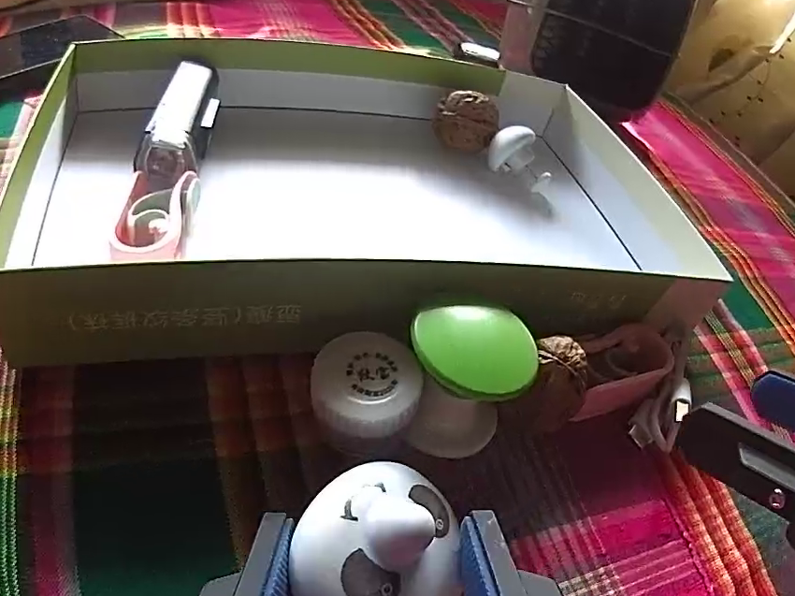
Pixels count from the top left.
If a radar at the camera scanned the scene, which of the white jar or the small white mushroom seen at 517,150 would give the shorter echo delay?
the white jar
If the walnut were perfectly sharp in this shot, would any blur on the green-capped mushroom seen at 475,351 come from it being behind the focus or in front of the focus?
in front of the focus
If an editor dragged the two together until they overlapped, respecting occlusion by depth, which of the small white mushroom seen at 517,150 or the white panda-patterned mushroom toy would get covered?
the small white mushroom
If a tracker's offset is estimated x minus true x (rightward positive), and it put the estimate on the white jar when the truth was the small white mushroom seen at 517,150, is the offset positive or negative?
negative
Which statement about distance from the camera is false: the green-capped mushroom seen at 475,351 is nearer or the walnut is nearer?
the walnut is nearer
Should the camera swing left or right to bring the small white mushroom seen at 517,150 toward the centre of the view?
right
